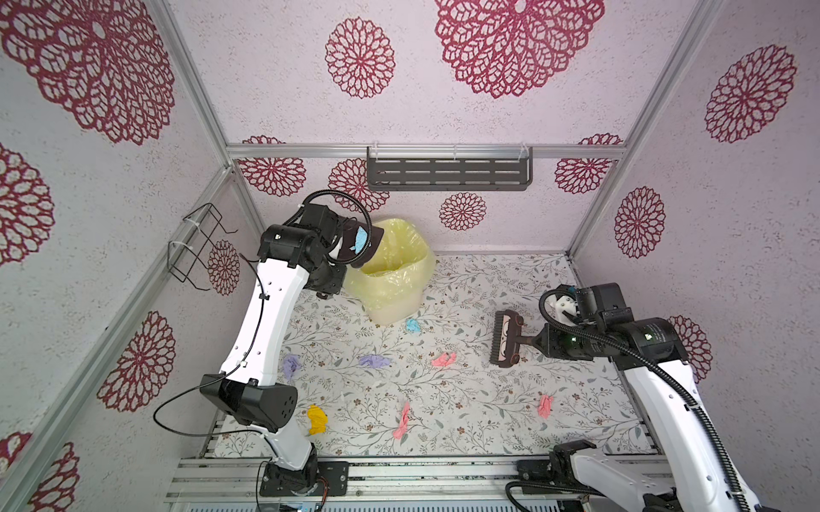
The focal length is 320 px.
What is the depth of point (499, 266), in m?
1.202
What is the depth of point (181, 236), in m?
0.758
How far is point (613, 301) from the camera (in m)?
0.509
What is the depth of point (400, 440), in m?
0.815
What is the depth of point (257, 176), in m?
1.018
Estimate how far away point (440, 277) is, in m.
1.169
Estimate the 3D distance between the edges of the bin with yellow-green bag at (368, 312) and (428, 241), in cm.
26.0
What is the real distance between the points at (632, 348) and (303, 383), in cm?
79.3
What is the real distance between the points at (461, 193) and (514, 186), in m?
0.198
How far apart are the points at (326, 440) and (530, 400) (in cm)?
55.8
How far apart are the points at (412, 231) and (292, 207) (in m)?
0.465
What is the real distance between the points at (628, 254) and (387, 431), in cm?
89.4
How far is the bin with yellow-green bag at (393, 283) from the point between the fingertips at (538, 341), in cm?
36.9
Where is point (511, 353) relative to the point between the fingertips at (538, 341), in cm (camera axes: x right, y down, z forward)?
-3.2, 4.5, 8.3
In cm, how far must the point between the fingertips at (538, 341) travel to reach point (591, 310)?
19.9
